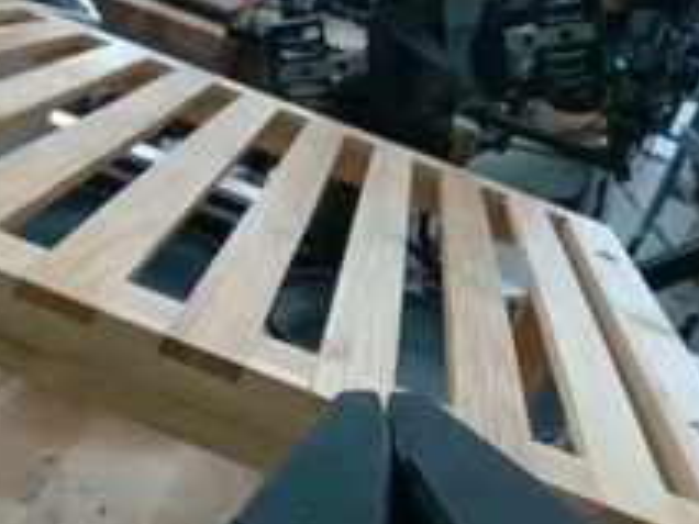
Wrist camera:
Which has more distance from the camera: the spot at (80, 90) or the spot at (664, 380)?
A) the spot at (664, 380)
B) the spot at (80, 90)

B

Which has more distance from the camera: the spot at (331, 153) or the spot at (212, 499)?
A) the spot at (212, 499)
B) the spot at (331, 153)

A

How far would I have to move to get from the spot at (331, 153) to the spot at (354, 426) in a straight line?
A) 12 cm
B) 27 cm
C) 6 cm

B

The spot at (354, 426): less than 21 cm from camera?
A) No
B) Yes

B

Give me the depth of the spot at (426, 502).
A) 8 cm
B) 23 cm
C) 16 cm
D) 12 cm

A

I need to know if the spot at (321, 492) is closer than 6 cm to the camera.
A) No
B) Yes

A

